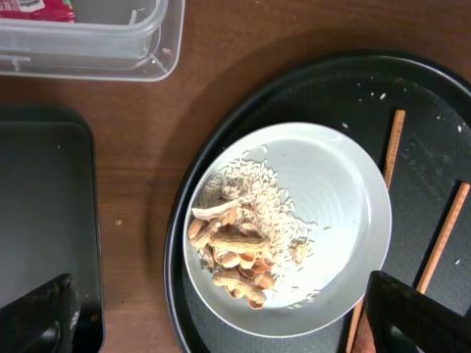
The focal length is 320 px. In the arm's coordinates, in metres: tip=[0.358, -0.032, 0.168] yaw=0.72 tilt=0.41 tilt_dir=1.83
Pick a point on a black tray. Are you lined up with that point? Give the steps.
Black tray: at (457, 147)
Spot straight below the gripper: (185, 202)
Offset right in the image: about 0.271 m
Offset up in the image: about 0.045 m
Image right, in the arm's axes = (cos(yaw), sin(yaw)) = (cos(0.72), sin(0.72)) = (0.752, 0.659)
Image up, in the arm's axes = (-sin(yaw), cos(yaw)) = (-0.659, 0.752)
Move = offset right * image right + offset up * image up = 0.271 * (0.752, 0.659) + 0.045 * (-0.659, 0.752) = (0.174, 0.212) m
Target = tip + move = (0.358, -0.032) + (0.174, 0.212) = (0.532, 0.180) m
Length of the move = sqrt(0.174^2 + 0.212^2) = 0.274 m
Lined up (within 0.02 m)? 0.274 >= 0.02, so no
